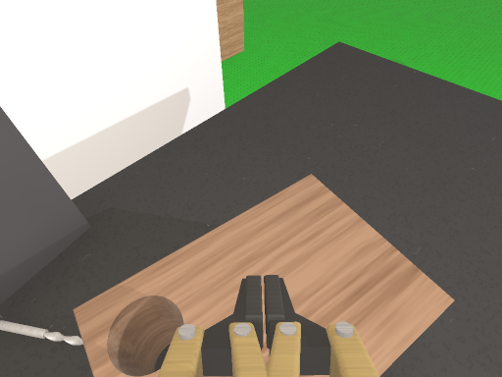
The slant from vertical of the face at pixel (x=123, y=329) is 0°.
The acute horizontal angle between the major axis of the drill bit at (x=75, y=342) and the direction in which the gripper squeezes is 10°.
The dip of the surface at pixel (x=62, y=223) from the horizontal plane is 90°.
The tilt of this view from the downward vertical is 40°.
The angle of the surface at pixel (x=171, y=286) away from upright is 90°.
